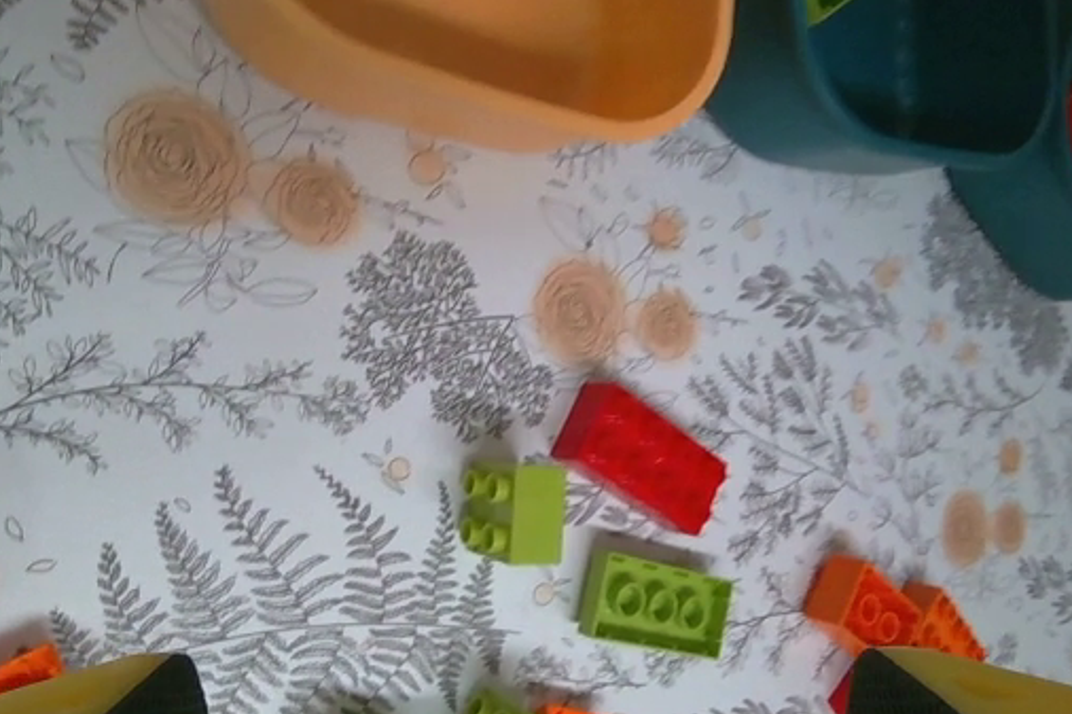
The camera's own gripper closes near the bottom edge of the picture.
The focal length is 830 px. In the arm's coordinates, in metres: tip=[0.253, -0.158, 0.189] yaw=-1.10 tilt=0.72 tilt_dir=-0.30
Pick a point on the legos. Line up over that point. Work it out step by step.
Legos: pixel (640, 454)
Where the gripper would land: (214, 530)
Offset right in the image ≈ 0.144 m
Offset up in the image ≈ 0.019 m
Image right, in the arm's axes = (cos(yaw), sin(yaw)) = (cos(-1.10), sin(-1.10)) = (0.454, -0.891)
Image up, in the arm's axes = (-sin(yaw), cos(yaw)) = (0.891, 0.454)
Move = offset right * image right + offset up * image up = 0.144 * (0.454, -0.891) + 0.019 * (0.891, 0.454) = (0.082, -0.120) m
New position = tip + move = (0.253, -0.158) + (0.082, -0.120) = (0.335, -0.278) m
Distance to move = sqrt(0.082^2 + (-0.120)^2) = 0.145 m
Already lined up (within 0.02 m)? 0.145 >= 0.02, so no
